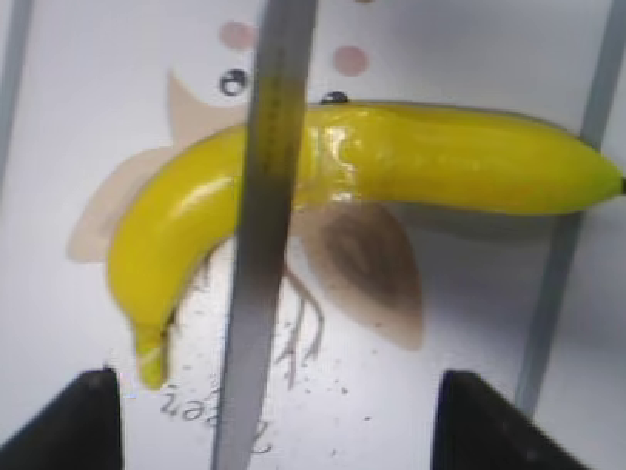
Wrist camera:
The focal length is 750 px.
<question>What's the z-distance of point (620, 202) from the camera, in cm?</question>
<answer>~28.1 centimetres</answer>
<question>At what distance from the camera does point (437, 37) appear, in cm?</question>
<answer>~28.0 centimetres</answer>
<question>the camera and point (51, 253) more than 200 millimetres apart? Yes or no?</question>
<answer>yes</answer>
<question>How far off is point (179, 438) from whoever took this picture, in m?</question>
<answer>~0.307 metres</answer>
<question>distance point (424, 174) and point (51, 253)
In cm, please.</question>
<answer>~15.5 centimetres</answer>
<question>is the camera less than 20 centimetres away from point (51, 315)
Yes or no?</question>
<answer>no</answer>
